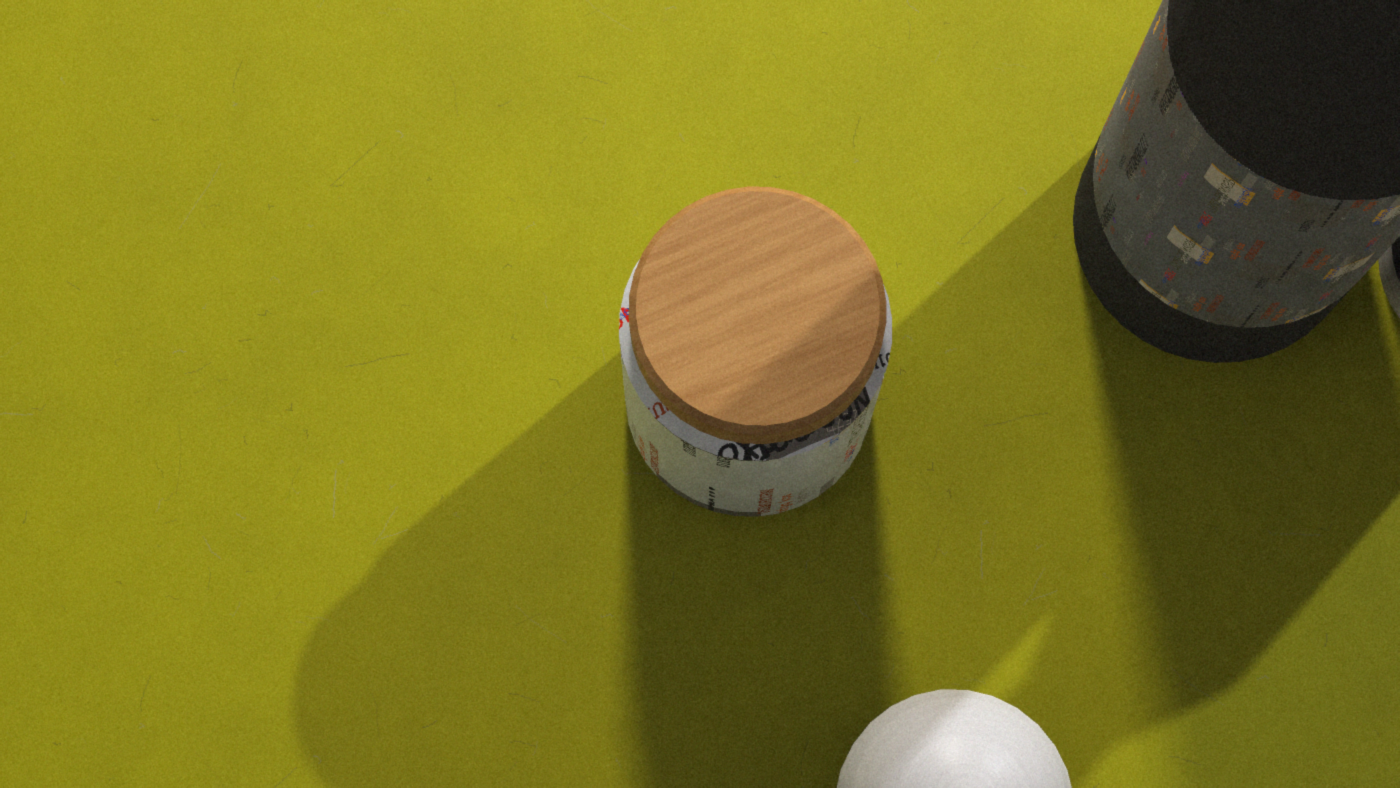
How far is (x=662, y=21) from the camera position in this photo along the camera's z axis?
31.03 inches

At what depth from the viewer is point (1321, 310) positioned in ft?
2.383

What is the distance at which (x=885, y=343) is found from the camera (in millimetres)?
676

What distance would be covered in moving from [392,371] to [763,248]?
0.493 feet

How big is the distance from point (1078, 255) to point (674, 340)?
0.170 m

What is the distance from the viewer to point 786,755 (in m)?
0.731

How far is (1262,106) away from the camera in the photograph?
0.581 meters

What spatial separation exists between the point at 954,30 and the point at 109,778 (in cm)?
34.6

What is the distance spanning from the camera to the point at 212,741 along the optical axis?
731mm

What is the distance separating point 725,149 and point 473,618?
0.166m

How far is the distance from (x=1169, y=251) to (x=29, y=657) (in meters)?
0.353

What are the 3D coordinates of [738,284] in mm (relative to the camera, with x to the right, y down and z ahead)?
(10, -29, 661)

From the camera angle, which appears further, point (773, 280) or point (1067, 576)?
point (1067, 576)

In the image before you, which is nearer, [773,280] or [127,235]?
[773,280]

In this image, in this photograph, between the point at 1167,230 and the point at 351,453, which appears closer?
the point at 1167,230

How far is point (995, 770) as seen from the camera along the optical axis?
666 millimetres

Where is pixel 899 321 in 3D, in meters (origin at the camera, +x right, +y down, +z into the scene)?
(0.061, -0.022, 0.764)

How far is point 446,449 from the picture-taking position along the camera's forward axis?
2.472ft

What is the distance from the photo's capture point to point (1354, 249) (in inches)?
25.81

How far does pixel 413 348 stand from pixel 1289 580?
10.79 inches

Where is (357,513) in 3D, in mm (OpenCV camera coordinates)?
(-103, 36, 749)
